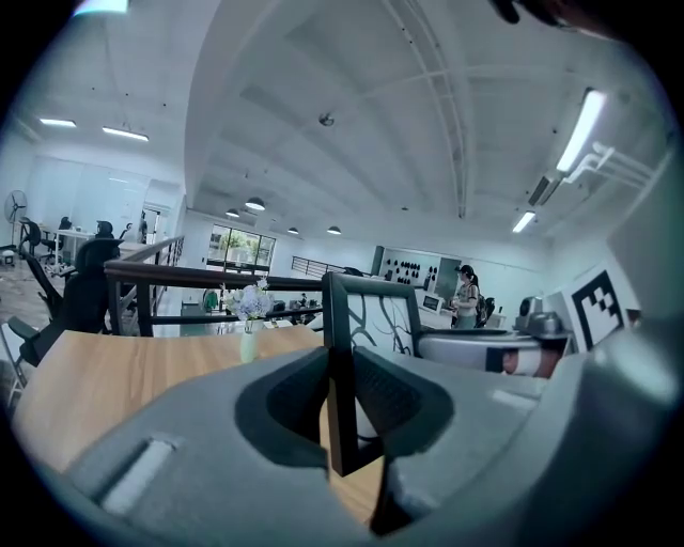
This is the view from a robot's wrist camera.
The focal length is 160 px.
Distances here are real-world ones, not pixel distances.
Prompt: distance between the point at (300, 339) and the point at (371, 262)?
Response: 18.3 feet.

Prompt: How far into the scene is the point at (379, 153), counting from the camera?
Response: 9.5 feet.

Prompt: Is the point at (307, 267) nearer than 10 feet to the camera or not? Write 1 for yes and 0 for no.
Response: 0

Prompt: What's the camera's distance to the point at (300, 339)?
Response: 2.6 feet.

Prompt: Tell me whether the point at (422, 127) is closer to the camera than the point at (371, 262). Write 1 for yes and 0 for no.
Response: 1

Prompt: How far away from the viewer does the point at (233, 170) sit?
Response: 12.8 feet.

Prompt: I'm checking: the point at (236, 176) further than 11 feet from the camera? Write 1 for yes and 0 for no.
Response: 1

